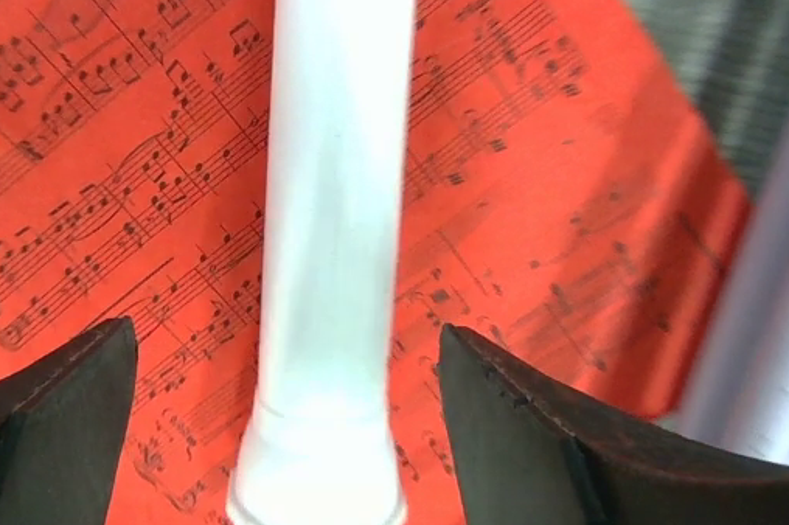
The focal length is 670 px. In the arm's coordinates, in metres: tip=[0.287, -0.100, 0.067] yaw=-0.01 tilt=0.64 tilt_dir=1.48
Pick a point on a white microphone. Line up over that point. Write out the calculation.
White microphone: pixel (317, 504)
Where the gripper would land: (279, 319)
Error right in the picture ≈ 0.009 m
Error up in the picture ≈ -0.046 m
Picture right, in the arm's axes = (cos(yaw), sin(yaw)) = (cos(-0.01), sin(-0.01)) = (1.000, -0.010)
Picture up, in the arm's axes = (-sin(yaw), cos(yaw)) = (0.010, 1.000)
Move = error right × picture right + error up × picture up = 0.009 × (1.000, -0.010) + (-0.046) × (0.010, 1.000) = (0.009, -0.046) m
Target = tip + move = (0.287, -0.100) + (0.009, -0.046) = (0.296, -0.146) m
Distance to move = √(0.009² + (-0.046)²) = 0.047 m
Lined up before moving (within 0.02 m)? 0.047 ≥ 0.02, so no
